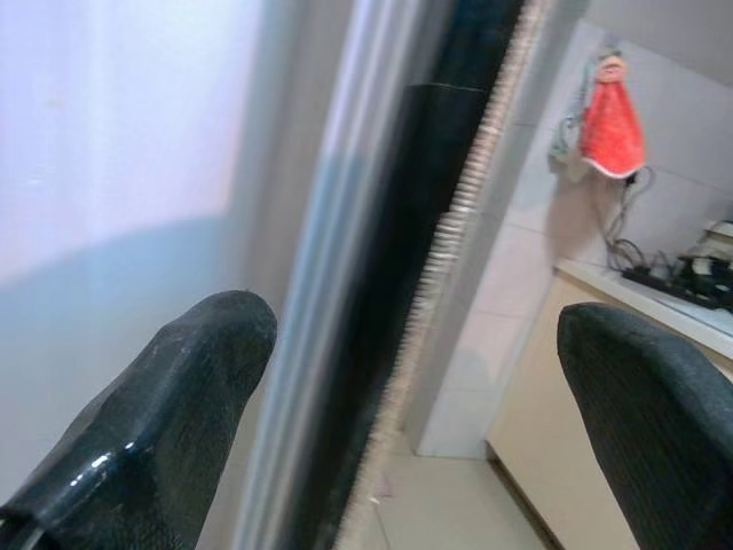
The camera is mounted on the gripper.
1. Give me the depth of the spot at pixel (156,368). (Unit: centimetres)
Approximately 6.5 centimetres.
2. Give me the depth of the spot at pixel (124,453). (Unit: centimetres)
Approximately 5.7 centimetres.
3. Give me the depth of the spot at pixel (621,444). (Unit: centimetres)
Approximately 7.7 centimetres.
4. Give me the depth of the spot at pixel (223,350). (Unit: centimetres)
Approximately 7.7 centimetres.
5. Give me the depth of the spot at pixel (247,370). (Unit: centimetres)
Approximately 8.6 centimetres.
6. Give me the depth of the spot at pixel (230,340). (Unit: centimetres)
Approximately 7.9 centimetres.
